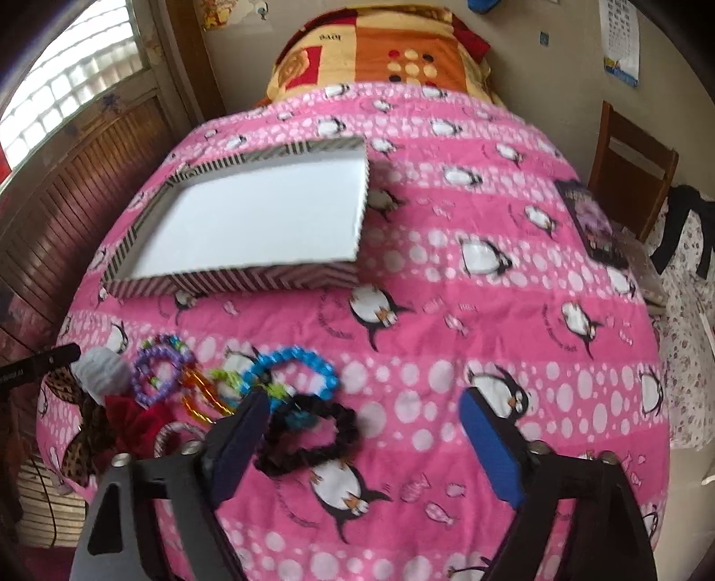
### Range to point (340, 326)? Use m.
0.212 m

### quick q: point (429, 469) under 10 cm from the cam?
no

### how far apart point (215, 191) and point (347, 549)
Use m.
0.439 m

